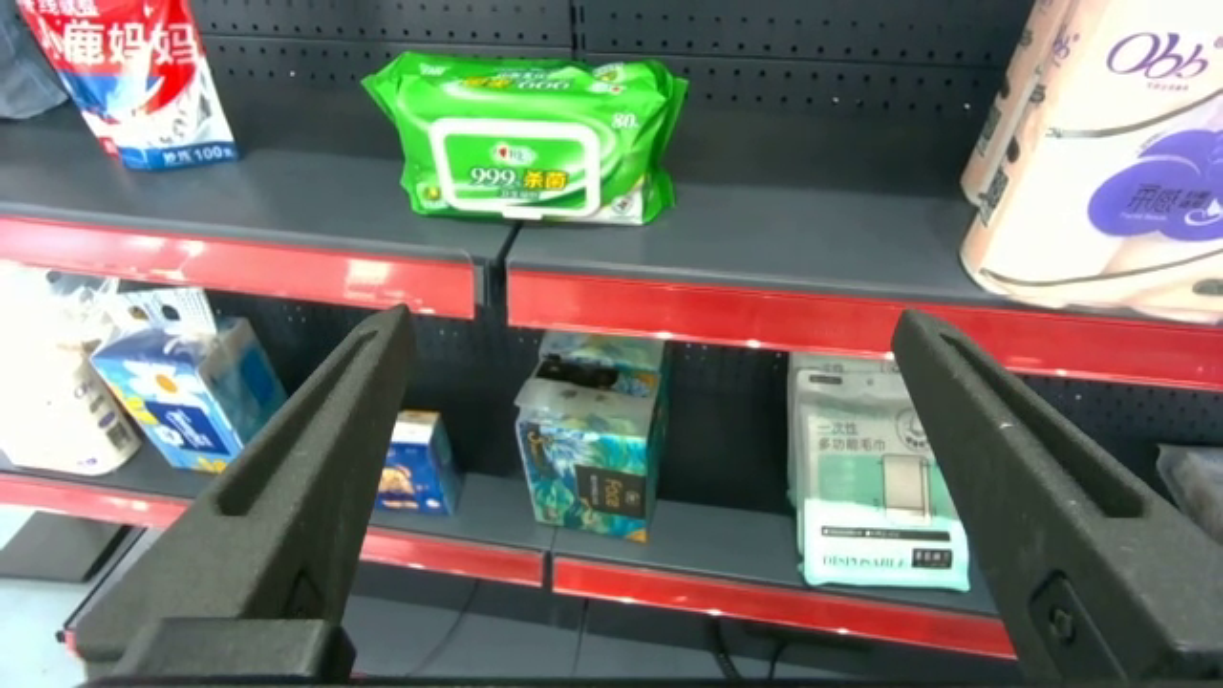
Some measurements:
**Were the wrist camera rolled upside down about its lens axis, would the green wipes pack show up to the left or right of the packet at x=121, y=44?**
left

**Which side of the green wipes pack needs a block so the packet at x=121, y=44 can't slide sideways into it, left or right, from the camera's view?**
left

